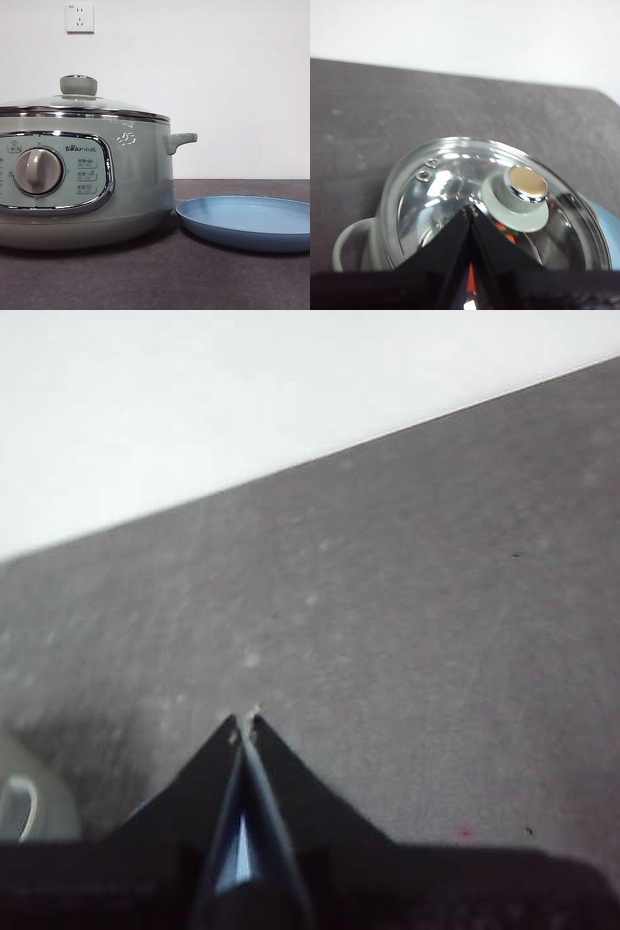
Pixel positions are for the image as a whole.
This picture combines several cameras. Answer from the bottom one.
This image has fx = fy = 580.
What's the sideways correction so the jaws line up with the steamer at (16, 806) in centimeters? Just the number. Count right as positive. Answer: -14.6
How far ahead of the fingertips, along the approach axis, is the steamer at (16, 806) in centimeters? Just the number. Answer: 19.1
